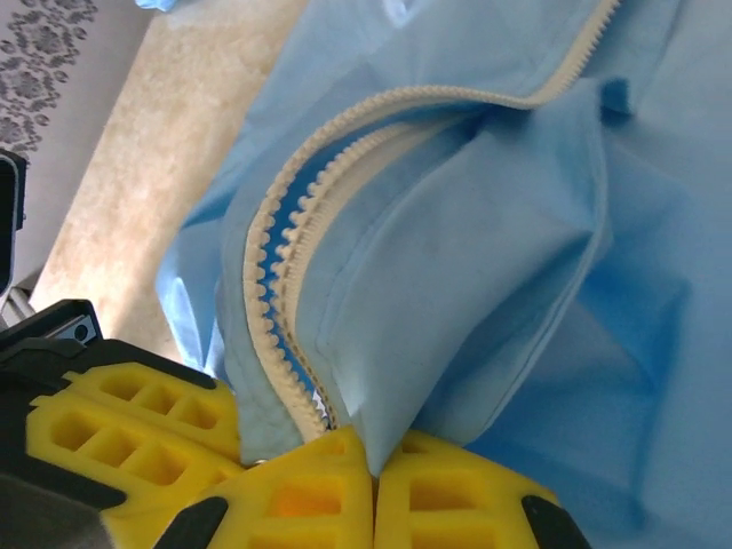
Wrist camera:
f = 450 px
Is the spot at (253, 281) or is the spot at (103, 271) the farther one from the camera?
the spot at (103, 271)

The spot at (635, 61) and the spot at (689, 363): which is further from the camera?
the spot at (635, 61)

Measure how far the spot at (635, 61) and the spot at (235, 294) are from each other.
~17.4 centimeters

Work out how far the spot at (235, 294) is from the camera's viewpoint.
~10.9 centimeters

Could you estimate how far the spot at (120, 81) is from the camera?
~60.5 centimeters

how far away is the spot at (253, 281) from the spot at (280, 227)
~1.5 centimeters

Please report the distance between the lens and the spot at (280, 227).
~10.8 centimeters

